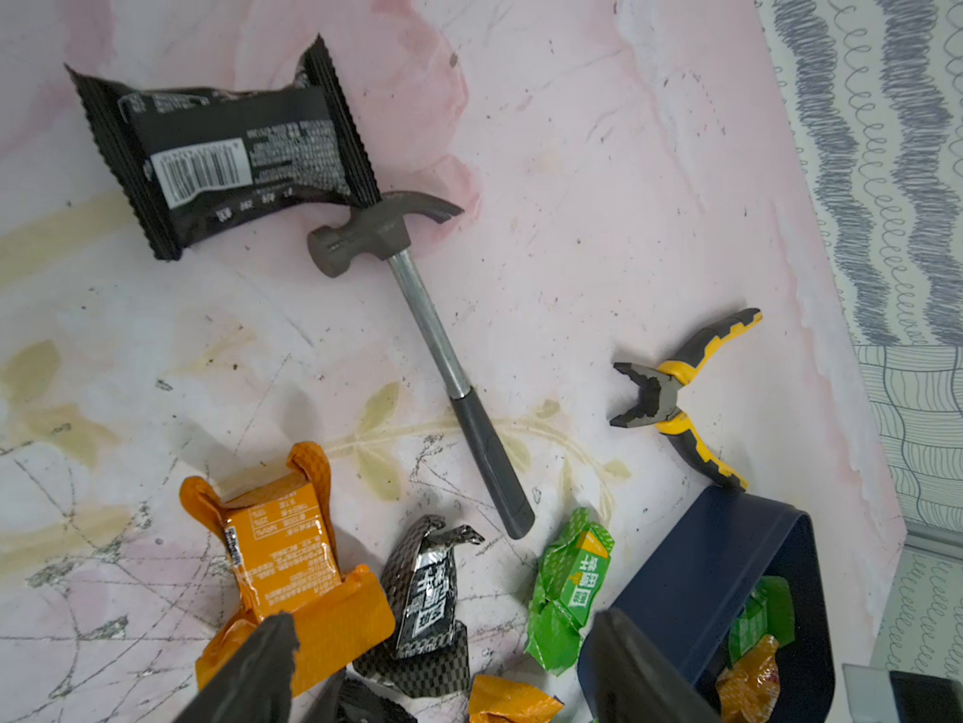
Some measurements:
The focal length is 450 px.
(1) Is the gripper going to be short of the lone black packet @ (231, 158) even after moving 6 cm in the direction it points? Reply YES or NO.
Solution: YES
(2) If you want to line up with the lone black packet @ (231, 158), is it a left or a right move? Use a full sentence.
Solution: The lone black packet @ (231, 158) is positioned to the gripper's left.
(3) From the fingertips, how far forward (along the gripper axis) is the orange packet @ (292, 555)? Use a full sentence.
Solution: The along-axis distance from the fingertips to the orange packet @ (292, 555) works out to 6 cm.
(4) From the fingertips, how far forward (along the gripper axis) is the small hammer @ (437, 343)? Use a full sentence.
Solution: The along-axis distance from the fingertips to the small hammer @ (437, 343) works out to 12 cm.
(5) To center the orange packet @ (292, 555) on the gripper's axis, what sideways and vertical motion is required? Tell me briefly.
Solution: Move the gripper 5 cm left and 4 cm down.
